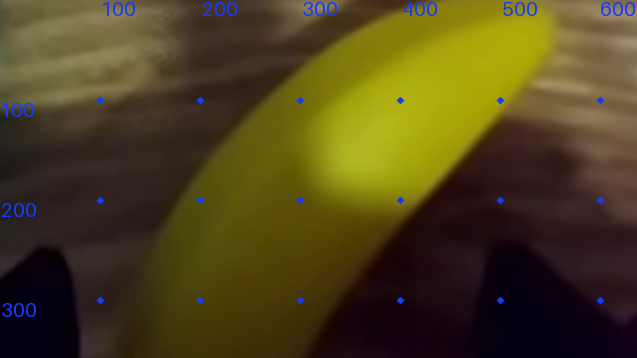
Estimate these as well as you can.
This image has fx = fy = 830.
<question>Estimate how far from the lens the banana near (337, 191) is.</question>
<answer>~118 millimeters</answer>
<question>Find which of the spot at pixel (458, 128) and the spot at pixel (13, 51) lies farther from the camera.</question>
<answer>the spot at pixel (13, 51)</answer>
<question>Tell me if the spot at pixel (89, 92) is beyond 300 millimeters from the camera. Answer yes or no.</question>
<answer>no</answer>
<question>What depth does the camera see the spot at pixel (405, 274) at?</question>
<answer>~155 millimeters</answer>
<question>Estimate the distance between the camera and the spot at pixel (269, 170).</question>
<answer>~117 millimeters</answer>
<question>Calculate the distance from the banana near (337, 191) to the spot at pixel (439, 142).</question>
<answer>~17 millimeters</answer>
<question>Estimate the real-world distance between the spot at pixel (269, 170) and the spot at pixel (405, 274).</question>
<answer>~48 millimeters</answer>
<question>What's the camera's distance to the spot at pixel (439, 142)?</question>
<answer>~120 millimeters</answer>
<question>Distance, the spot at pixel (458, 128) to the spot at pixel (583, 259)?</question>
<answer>~50 millimeters</answer>
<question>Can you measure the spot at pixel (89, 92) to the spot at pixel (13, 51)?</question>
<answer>~17 millimeters</answer>
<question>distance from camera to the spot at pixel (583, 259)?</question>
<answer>~152 millimeters</answer>
